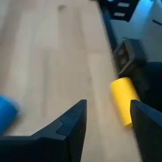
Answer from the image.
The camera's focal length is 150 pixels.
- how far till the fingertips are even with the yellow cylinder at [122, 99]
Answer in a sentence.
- For the fingertips to be even with the yellow cylinder at [122, 99], the arm must advance 7.4 centimetres.
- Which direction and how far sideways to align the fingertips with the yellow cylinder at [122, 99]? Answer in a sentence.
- The left-right offset of the yellow cylinder at [122, 99] with respect to the end effector is 2.6 centimetres right.
